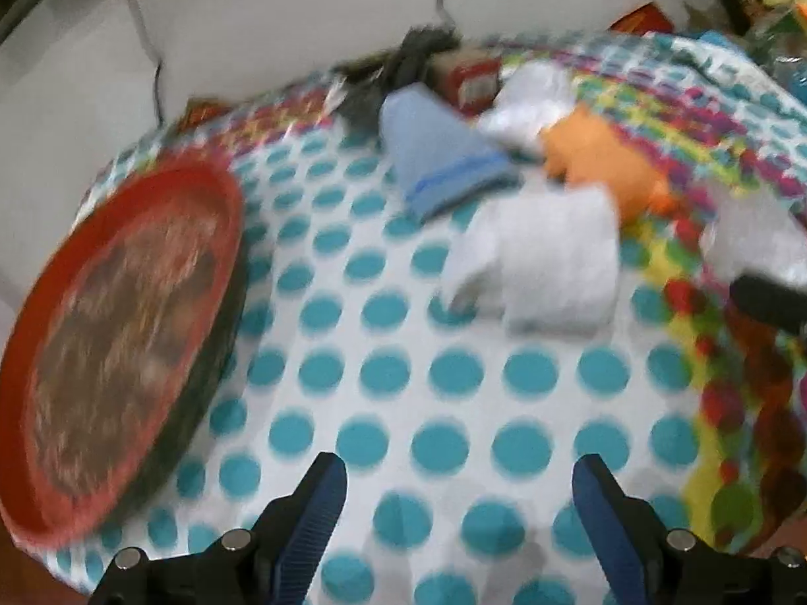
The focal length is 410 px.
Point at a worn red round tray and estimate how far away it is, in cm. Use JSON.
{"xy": [122, 335], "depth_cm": 22.0}
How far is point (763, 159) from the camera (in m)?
0.23
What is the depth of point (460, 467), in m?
0.16
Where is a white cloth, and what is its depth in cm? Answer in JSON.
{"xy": [532, 257], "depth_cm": 15.6}
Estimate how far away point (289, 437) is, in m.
0.17
